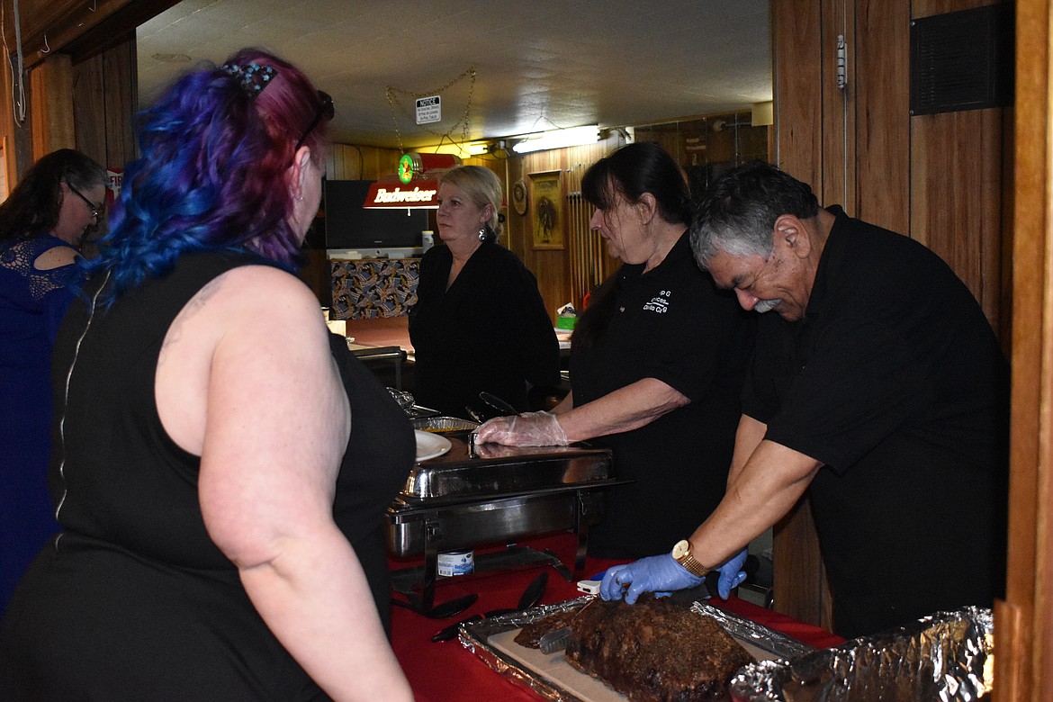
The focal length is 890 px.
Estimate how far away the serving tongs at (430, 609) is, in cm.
153.9
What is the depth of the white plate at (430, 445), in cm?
174.3
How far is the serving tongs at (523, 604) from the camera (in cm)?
153.5
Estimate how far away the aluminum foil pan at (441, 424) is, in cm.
218.2
